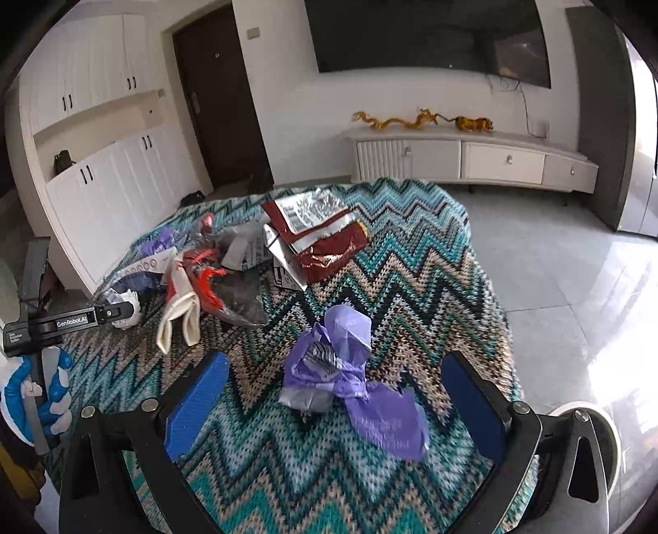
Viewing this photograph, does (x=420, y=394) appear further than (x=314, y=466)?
Yes

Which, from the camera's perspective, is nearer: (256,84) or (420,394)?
(420,394)

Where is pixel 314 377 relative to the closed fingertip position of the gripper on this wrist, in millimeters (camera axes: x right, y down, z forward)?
(-12, 17, 2)

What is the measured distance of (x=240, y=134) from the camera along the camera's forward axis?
1.99 m

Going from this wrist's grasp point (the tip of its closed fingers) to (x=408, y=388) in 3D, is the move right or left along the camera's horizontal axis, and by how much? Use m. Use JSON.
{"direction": "right", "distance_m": 0.047}

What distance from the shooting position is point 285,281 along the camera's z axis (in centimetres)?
23.7

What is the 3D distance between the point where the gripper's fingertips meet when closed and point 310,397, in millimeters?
35

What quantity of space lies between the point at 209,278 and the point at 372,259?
154mm

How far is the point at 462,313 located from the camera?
0.18 meters

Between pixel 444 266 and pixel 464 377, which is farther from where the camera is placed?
pixel 444 266

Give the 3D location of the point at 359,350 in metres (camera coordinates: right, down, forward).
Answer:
(0.013, 0.038, 0.132)

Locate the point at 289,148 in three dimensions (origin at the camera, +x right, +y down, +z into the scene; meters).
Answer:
(-0.299, -0.879, 1.515)

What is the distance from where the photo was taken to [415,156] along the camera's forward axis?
119.5cm

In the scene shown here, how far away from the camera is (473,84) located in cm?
102.7

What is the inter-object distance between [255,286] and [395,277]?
0.439 feet

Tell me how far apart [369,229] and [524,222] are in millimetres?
1273

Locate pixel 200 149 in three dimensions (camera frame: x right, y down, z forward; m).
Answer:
(-1.387, -1.350, 2.106)

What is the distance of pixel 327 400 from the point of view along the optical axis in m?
0.14

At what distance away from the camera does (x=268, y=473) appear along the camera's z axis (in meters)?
0.12

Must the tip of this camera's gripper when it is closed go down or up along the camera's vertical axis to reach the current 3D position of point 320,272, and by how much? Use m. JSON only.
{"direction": "up", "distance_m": 0.043}

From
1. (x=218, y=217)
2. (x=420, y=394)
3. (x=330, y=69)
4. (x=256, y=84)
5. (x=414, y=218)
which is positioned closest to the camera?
(x=420, y=394)

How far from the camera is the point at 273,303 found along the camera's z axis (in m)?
0.23

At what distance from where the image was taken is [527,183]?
1.14 m

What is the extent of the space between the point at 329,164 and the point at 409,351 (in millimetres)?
1599

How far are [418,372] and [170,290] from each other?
0.21 metres

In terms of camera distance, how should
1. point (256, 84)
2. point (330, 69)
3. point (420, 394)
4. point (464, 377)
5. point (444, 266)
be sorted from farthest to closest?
point (256, 84) > point (330, 69) > point (444, 266) > point (420, 394) > point (464, 377)

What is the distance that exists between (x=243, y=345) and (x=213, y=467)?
103 mm
